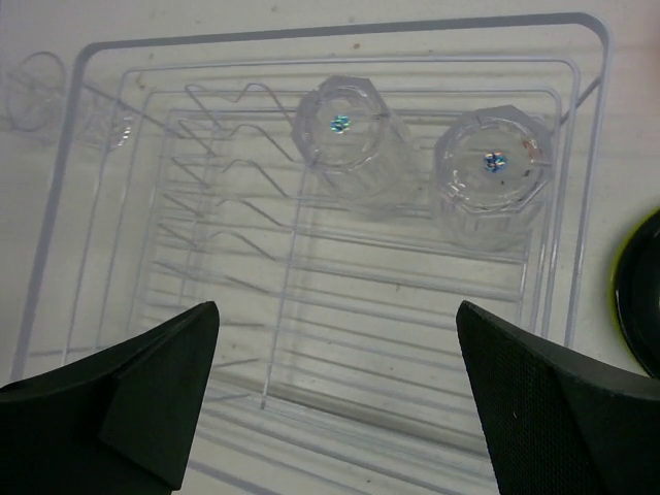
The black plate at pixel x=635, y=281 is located 9.4 inches from the end effector's fingertips.
